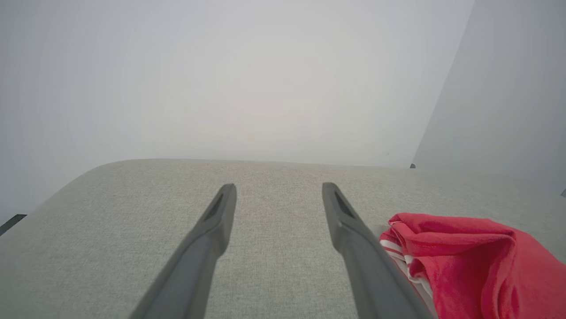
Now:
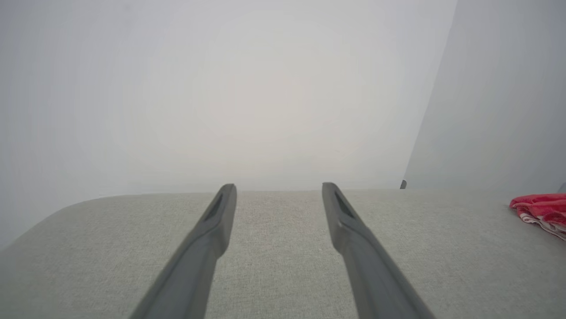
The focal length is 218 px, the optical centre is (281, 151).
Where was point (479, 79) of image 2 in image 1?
[496, 66]
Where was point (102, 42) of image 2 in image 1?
[134, 14]
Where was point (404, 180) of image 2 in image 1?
[413, 163]
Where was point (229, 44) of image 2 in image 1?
[253, 20]
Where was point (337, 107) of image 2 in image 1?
[353, 87]
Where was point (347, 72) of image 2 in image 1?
[365, 52]
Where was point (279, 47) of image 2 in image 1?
[300, 25]
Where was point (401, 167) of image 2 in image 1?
[411, 150]
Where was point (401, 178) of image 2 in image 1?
[411, 158]
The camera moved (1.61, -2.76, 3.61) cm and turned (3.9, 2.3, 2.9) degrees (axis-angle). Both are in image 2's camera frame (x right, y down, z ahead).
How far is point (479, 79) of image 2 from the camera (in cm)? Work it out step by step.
Same point in image 1: (496, 66)
Lens distortion: too large to triangulate
Depth: about 63.2 cm
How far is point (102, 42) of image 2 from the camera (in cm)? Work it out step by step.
Same point in image 1: (134, 14)
Lens distortion: too large to triangulate
Depth: about 46.1 cm
